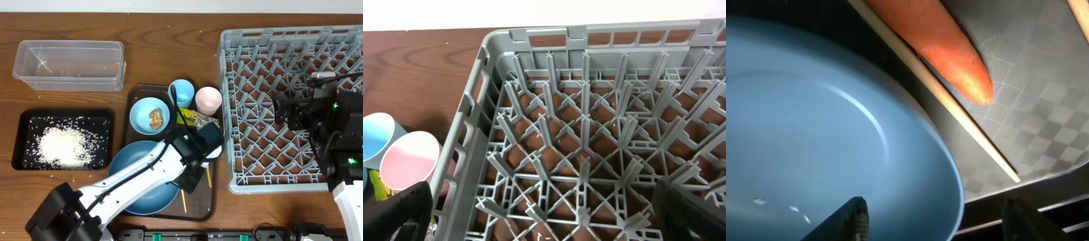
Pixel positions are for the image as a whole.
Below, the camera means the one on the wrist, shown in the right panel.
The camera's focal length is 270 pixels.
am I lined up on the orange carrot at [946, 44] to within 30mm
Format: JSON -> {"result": false}
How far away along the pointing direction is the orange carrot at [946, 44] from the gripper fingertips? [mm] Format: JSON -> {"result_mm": 63}
